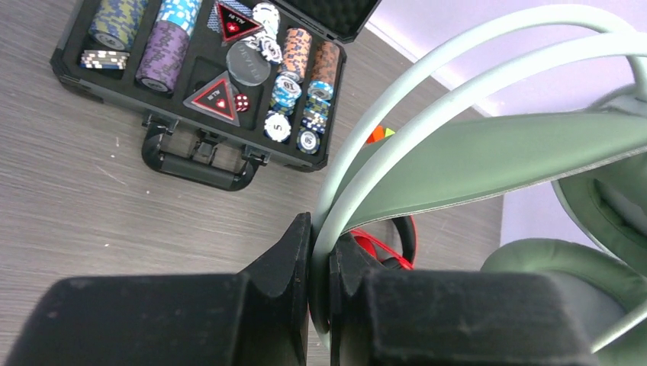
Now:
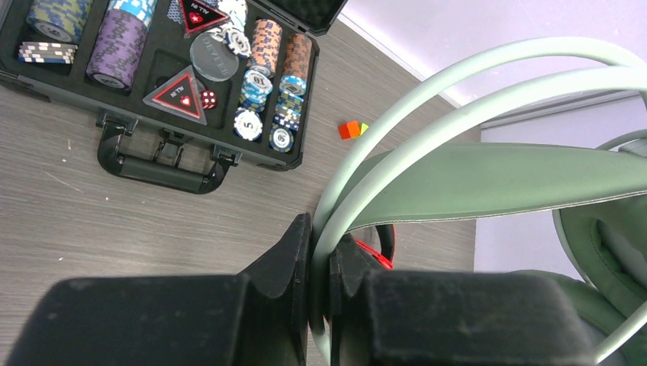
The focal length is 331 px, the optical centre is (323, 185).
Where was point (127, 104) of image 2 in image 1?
[170, 106]
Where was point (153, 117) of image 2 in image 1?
[192, 118]
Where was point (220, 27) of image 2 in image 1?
[255, 36]
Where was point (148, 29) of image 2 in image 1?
[190, 38]
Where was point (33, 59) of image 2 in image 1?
[92, 65]
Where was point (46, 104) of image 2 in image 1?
[99, 105]
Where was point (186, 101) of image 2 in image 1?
[221, 104]
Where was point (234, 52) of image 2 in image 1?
[267, 58]
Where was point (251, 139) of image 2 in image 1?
[280, 141]
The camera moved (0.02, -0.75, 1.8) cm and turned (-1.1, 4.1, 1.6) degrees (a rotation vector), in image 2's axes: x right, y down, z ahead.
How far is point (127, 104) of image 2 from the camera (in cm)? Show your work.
In image 1: (170, 106)
Lens distortion: small
Without the rotation = (170, 106) rotated by (1.1, -4.1, -1.6) degrees = (137, 101)
Disparity in x = 137 - 127 = 10 px
Pixels from centre = 137 - 323 = -186 px
Depth = (focal length * move right - pixels from centre * move ahead) / disparity = (331 * 0.02 - (-186) * 1.8) / 10 = (6.62 - (-334.8)) / 10 = 341.42 / 10 = 34.1 cm
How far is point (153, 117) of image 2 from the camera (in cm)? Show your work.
In image 1: (192, 118)
Lens distortion: small
Without the rotation = (192, 118) rotated by (1.1, -4.1, -1.6) degrees = (161, 113)
Disparity in x = 161 - 153 = 8 px, too small to triangulate
Estimated depth ~ 35.3 cm
